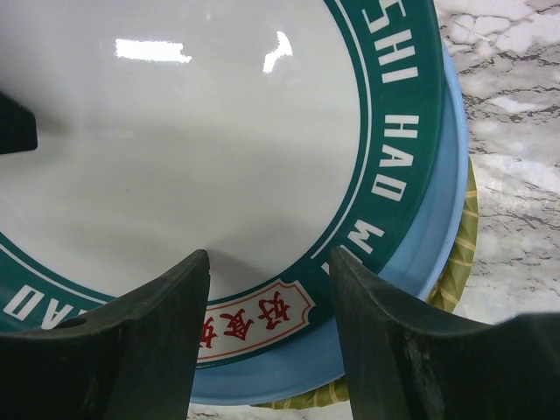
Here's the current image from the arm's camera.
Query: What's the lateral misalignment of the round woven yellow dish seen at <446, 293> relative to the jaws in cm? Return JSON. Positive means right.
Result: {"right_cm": 7.4}
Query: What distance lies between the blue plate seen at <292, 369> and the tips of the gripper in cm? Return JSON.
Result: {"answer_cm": 4.8}
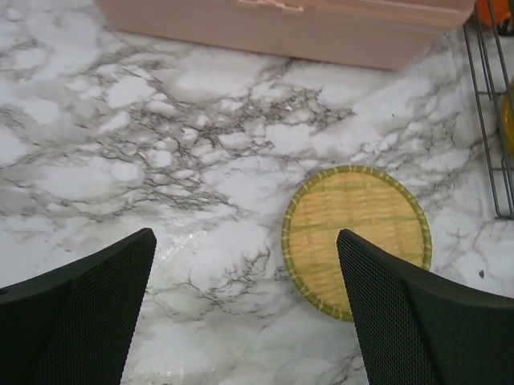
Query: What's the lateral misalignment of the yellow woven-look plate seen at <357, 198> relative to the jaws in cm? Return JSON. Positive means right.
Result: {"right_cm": 12.5}
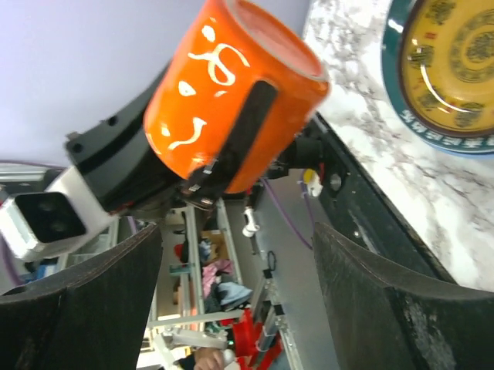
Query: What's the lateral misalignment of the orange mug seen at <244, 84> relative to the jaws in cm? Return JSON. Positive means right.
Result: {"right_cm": 0.4}
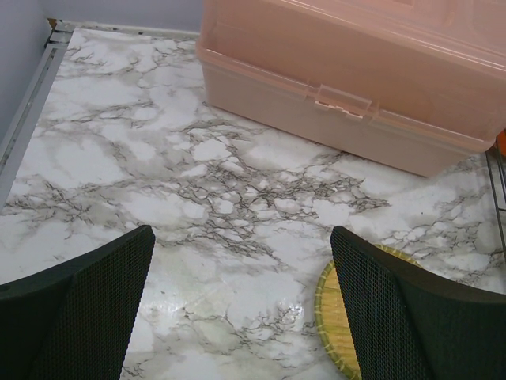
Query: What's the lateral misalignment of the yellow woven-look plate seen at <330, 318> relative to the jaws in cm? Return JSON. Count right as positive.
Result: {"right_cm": 9.9}
